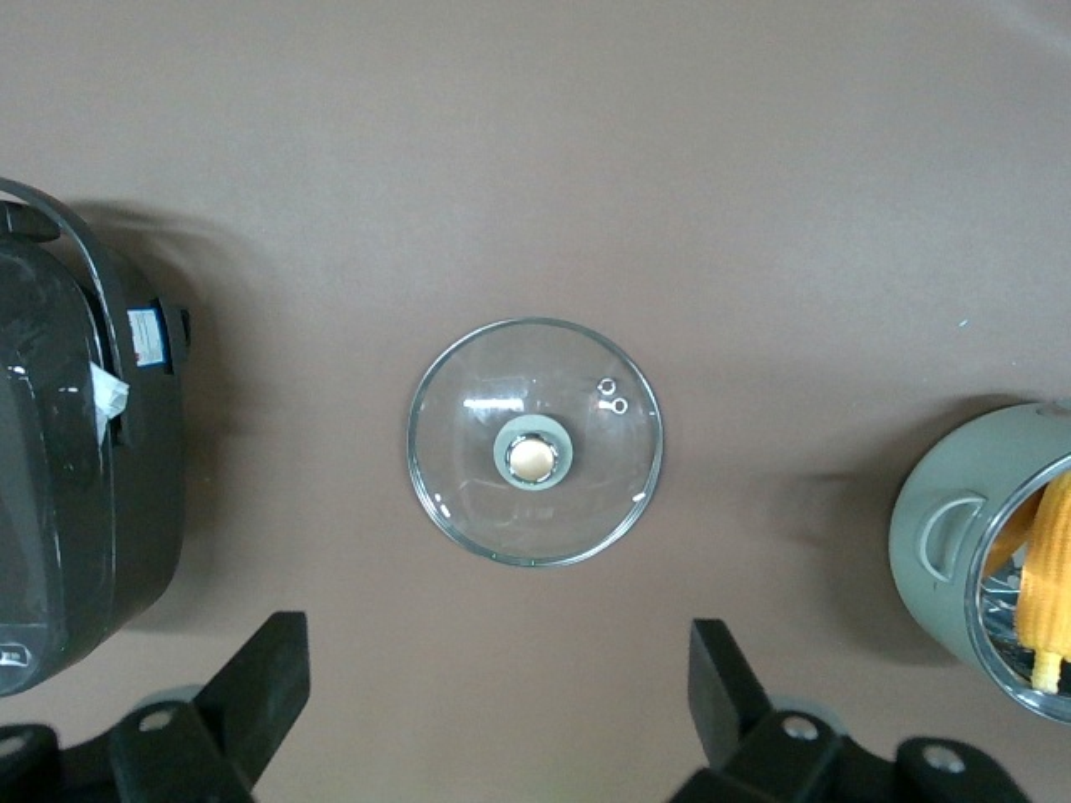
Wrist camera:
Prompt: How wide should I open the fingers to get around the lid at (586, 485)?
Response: 0.243 meters

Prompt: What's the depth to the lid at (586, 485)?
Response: 0.619 meters

